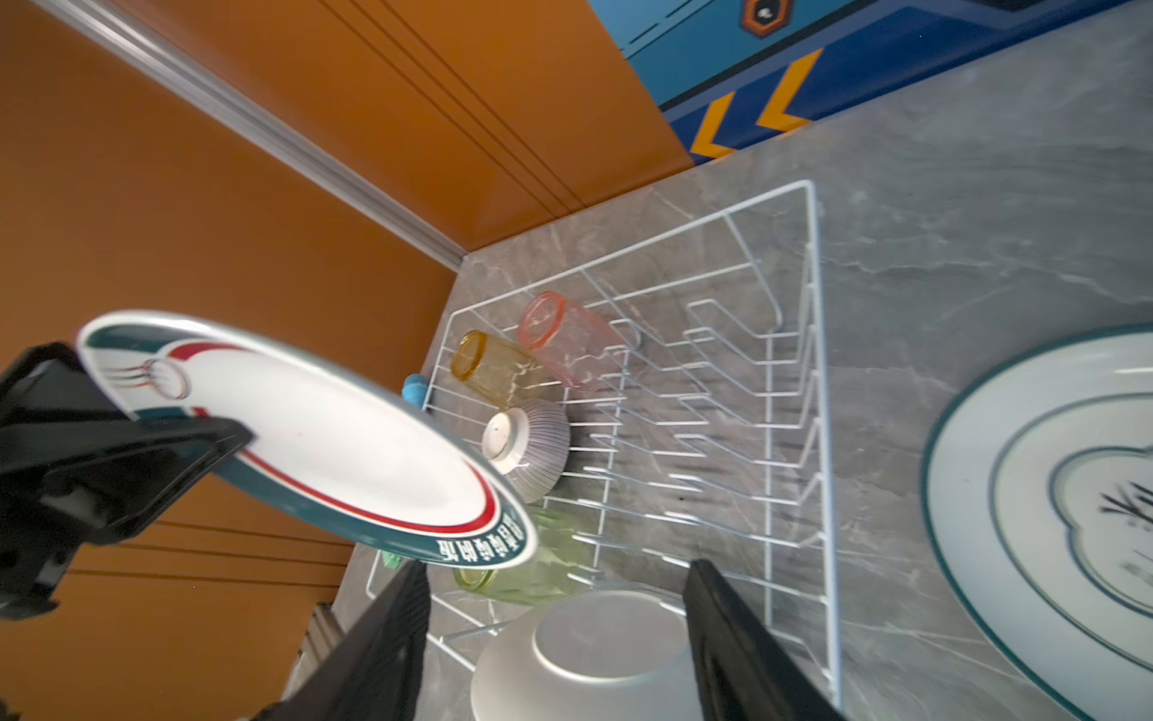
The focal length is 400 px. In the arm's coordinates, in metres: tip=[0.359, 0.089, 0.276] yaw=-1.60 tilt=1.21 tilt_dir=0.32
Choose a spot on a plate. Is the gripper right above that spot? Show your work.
Plate: at (1039, 459)
Spot straight below the gripper: (837, 618)
Offset right in the picture: about 0.121 m
Offset up in the picture: about 0.061 m
Picture right, in the arm's axes = (cos(yaw), sin(yaw)) = (cos(-1.60), sin(-1.60)) = (-0.029, -1.000)
Picture up, in the arm's axes = (-sin(yaw), cos(yaw)) = (1.000, -0.029)
Move = offset right * picture right + offset up * picture up = 0.121 * (-0.029, -1.000) + 0.061 * (1.000, -0.029) = (0.057, -0.123) m
New position = tip + move = (0.359, 0.089) + (0.057, -0.123) = (0.416, -0.034) m
Length of the move = sqrt(0.057^2 + (-0.123)^2) = 0.136 m
Lined up (within 0.02 m)? 0.136 >= 0.02, so no
